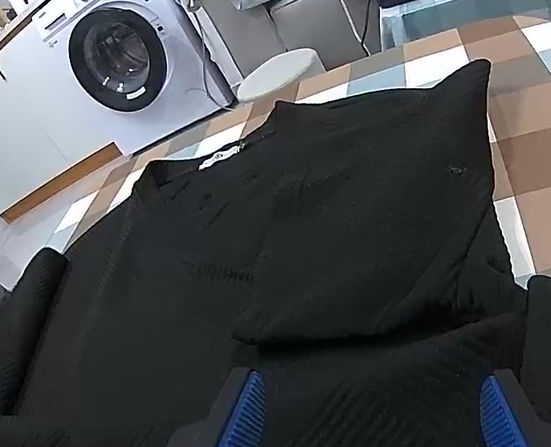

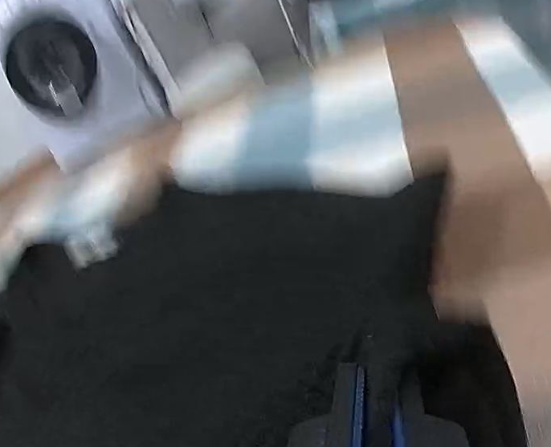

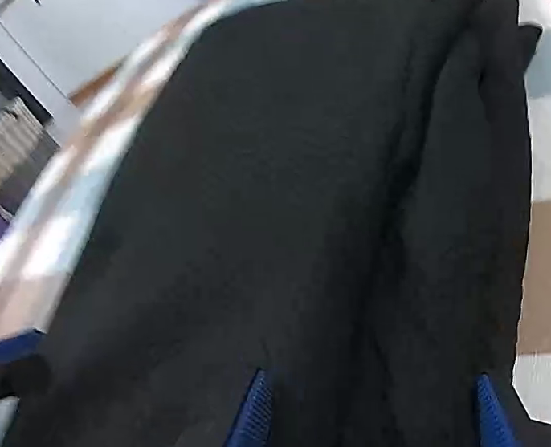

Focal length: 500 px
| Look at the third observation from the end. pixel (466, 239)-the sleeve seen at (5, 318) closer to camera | Pixel (466, 239) |
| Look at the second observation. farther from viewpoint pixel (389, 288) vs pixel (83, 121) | Pixel (83, 121) |
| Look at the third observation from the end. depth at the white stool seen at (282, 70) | 154.8 centimeters |
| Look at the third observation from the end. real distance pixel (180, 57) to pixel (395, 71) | 166.6 centimeters |
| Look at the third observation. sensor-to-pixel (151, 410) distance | 18.1 centimeters |
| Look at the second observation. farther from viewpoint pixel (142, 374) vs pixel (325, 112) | Pixel (325, 112) |
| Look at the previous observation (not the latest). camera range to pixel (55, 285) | 34.7 centimeters |
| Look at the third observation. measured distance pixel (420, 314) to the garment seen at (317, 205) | 5.7 centimeters |
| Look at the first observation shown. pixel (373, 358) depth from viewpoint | 21.9 centimeters |
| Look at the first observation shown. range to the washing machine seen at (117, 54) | 204.1 centimeters |
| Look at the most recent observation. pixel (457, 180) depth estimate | 14.8 centimeters |
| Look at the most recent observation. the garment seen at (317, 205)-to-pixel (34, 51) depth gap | 261.6 centimeters |
